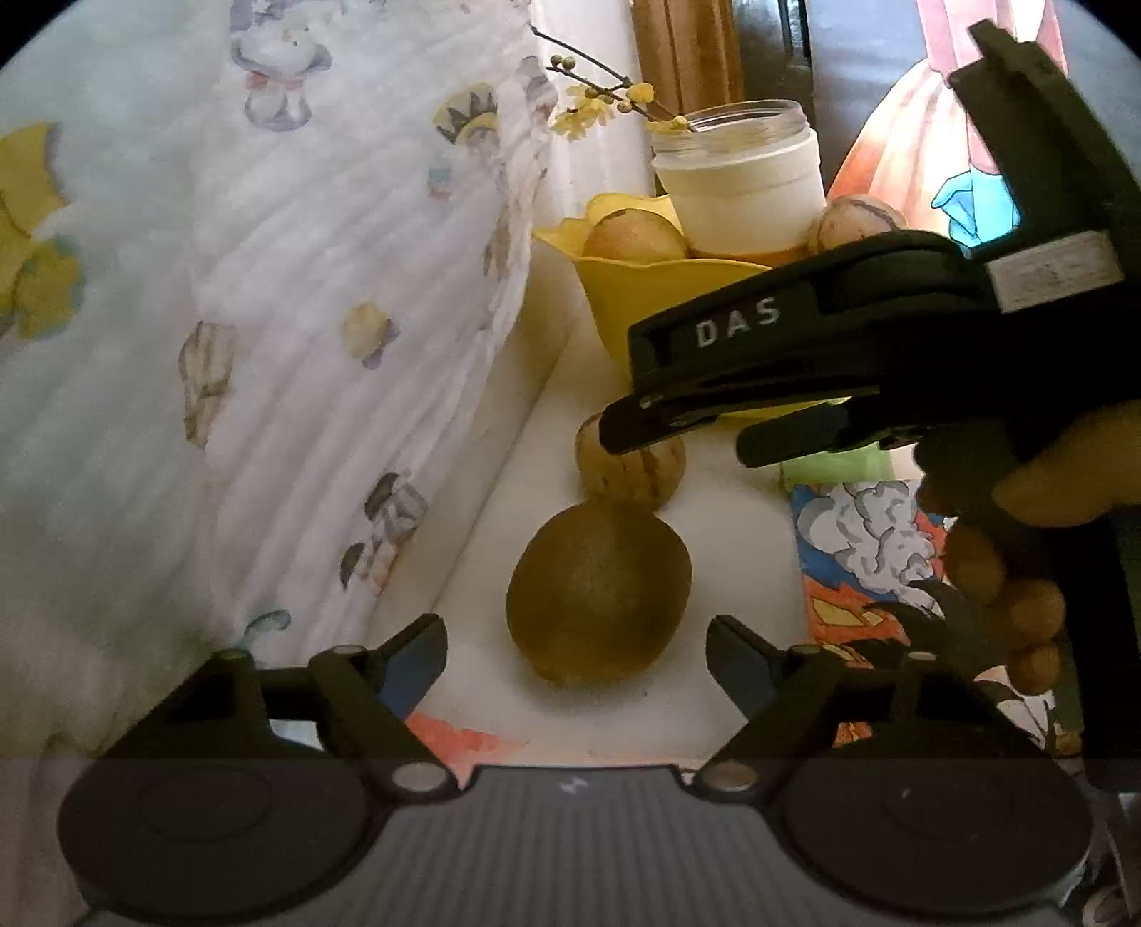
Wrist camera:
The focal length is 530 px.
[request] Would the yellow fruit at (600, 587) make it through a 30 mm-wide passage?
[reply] No
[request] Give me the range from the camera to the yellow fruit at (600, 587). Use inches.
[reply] 6.0 in
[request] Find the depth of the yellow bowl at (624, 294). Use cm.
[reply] 22.2 cm
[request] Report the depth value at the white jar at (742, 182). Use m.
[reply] 0.190 m
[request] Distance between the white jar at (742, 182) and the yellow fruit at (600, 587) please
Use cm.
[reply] 17.7 cm
